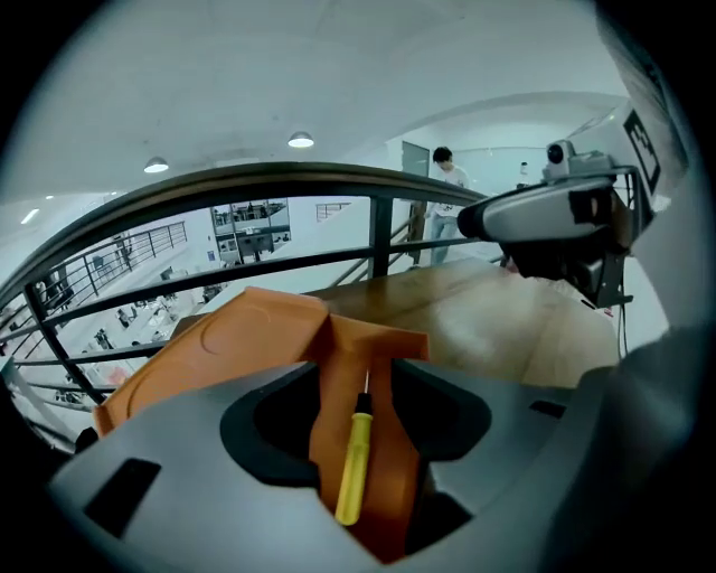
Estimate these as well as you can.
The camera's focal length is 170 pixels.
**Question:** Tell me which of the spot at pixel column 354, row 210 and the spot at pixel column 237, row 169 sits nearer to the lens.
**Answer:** Weighing the spot at pixel column 354, row 210 against the spot at pixel column 237, row 169 for camera distance, the nearer is the spot at pixel column 237, row 169.

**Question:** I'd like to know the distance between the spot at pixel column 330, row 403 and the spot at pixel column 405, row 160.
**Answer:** Taking depth into account, the spot at pixel column 330, row 403 and the spot at pixel column 405, row 160 are 3740 mm apart.

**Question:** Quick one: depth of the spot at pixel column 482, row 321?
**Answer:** The scene depth at the spot at pixel column 482, row 321 is 256 mm.

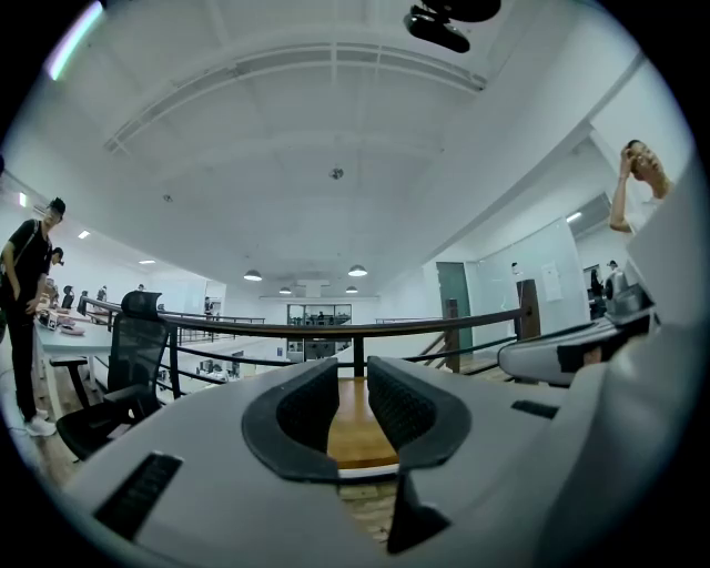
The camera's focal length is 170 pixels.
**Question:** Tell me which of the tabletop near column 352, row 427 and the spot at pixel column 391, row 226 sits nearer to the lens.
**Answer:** Weighing the tabletop near column 352, row 427 against the spot at pixel column 391, row 226 for camera distance, the nearer is the tabletop near column 352, row 427.

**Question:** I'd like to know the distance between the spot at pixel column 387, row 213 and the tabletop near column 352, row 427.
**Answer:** Taking depth into account, the spot at pixel column 387, row 213 and the tabletop near column 352, row 427 are 3557 mm apart.

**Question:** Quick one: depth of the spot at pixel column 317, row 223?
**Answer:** The scene depth at the spot at pixel column 317, row 223 is 3631 mm.

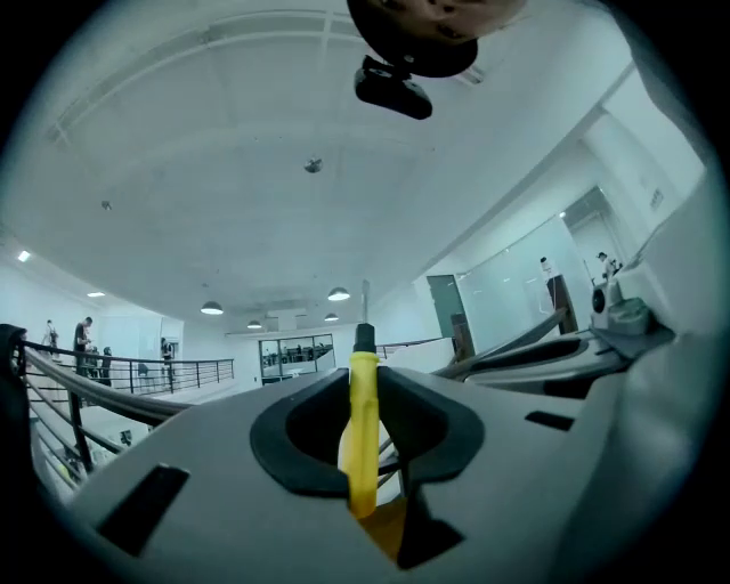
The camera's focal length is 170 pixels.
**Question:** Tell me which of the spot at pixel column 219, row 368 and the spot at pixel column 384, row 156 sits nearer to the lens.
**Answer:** Weighing the spot at pixel column 219, row 368 against the spot at pixel column 384, row 156 for camera distance, the nearer is the spot at pixel column 384, row 156.

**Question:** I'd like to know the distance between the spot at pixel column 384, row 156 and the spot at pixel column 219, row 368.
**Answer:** Taking depth into account, the spot at pixel column 384, row 156 and the spot at pixel column 219, row 368 are 6626 mm apart.

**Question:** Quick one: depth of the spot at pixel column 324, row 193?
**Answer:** The scene depth at the spot at pixel column 324, row 193 is 2303 mm.

